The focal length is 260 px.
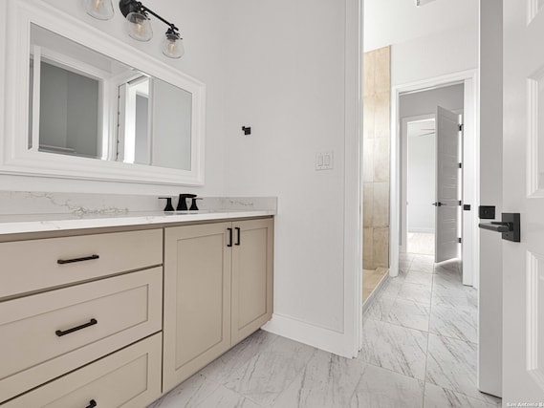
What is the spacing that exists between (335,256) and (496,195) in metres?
0.90

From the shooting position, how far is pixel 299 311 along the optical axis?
1793 millimetres

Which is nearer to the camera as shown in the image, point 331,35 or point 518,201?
point 518,201

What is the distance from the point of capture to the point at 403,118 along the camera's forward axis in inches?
185

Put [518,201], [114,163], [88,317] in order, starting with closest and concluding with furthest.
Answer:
1. [518,201]
2. [88,317]
3. [114,163]

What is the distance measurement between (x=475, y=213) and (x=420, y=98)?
8.74 feet

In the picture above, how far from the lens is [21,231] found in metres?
0.81

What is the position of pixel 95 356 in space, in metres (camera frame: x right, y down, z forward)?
(-0.64, 0.55, 0.97)

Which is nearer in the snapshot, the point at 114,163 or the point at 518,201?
the point at 518,201

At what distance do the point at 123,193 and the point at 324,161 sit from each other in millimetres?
1247

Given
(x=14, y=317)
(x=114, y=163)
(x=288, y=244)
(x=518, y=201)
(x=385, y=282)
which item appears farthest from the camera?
(x=385, y=282)

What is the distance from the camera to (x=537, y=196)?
532 mm

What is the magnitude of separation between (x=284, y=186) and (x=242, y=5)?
5.08 ft

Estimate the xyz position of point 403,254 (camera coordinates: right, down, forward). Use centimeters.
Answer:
(240, 92, 461)

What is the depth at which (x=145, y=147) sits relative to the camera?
169 cm

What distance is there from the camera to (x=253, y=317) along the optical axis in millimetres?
1739

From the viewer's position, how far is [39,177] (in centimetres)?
126

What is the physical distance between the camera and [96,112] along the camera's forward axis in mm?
1458

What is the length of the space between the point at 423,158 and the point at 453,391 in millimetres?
7459

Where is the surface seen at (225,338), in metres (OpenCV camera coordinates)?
(-0.27, 0.78, 1.51)

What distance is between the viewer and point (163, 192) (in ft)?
5.87

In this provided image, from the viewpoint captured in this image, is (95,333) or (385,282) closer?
(95,333)

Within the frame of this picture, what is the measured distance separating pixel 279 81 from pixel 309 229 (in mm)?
1102
